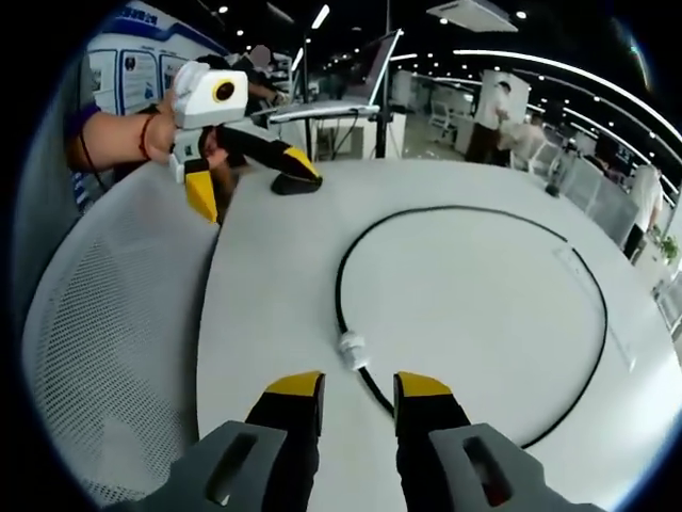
| the surface at x=503, y=101 camera range | 203.5 cm |
| depth to the surface at x=524, y=188 | 55.2 cm |
| distance the surface at x=530, y=350 to the surface at x=460, y=333 | 9.5 cm |
| the surface at x=440, y=387 depth estimate | 8.6 cm |
| the surface at x=460, y=333 minus the surface at x=226, y=358 depth | 2.7 cm |
| estimated depth of the surface at x=530, y=350 | 18.0 cm |
| the surface at x=466, y=332 z distance from camera | 20.4 cm |
